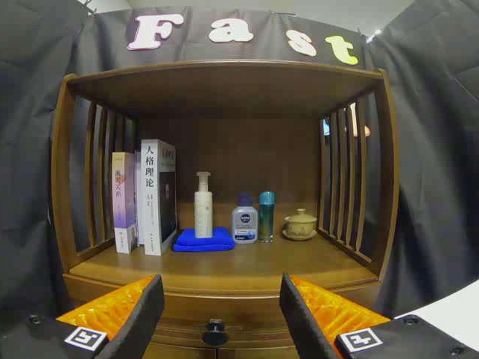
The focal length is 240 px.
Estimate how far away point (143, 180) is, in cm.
46.6
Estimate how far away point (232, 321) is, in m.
0.316
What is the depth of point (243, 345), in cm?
30.3
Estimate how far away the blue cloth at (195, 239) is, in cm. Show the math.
True size ≈ 12.1 cm
Opposite edges: (176, 241), (231, 238)
Apparent size = √((231 − 176)² + (241 − 238)²) = 55 px
Depth = focal length × true size / apparent size = 240 × 12.1 / 55 = 52.8 cm
